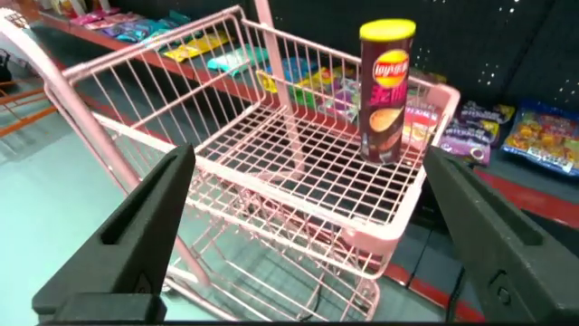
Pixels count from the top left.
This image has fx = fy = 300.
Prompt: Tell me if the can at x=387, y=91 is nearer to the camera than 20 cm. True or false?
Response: false

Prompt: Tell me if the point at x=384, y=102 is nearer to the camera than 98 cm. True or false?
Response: true

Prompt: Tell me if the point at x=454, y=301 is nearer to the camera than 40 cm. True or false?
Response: false

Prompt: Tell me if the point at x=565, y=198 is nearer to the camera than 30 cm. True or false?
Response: false

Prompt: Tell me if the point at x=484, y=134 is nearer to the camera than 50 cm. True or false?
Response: false

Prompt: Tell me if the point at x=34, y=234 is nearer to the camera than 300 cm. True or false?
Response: true

